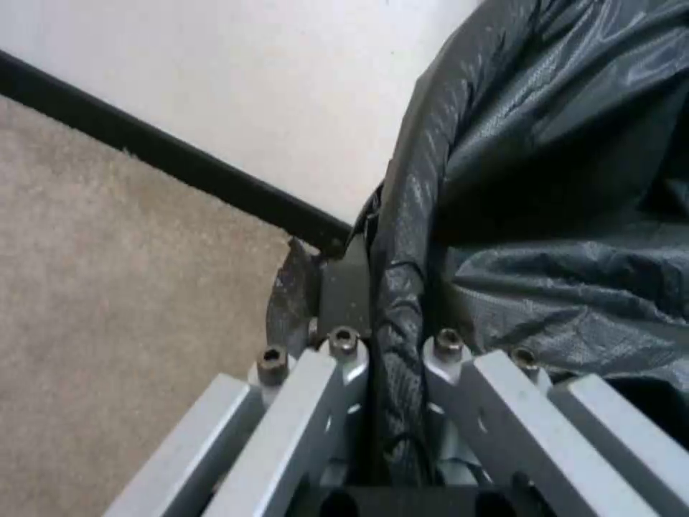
I'm checking: the spot at <59, 463> further than 20 cm from the camera? Reply YES or NO.
YES

Depth reading at the spot at <492, 108>? Answer in centimetres. Leave out the unit.
15.1

Find the depth of the spot at <36, 419>. Answer in centimetres. Leave out the unit.
33.0

Nearer to camera: the spot at <453, 103>, or the spot at <110, 155>?
spot at <453, 103>

From the camera, how far is the spot at <235, 306>? Answer in centimetres. Leave out the unit.
48.5

depth of the spot at <164, 177>
Answer in centimetres. Leave out the unit.
55.6

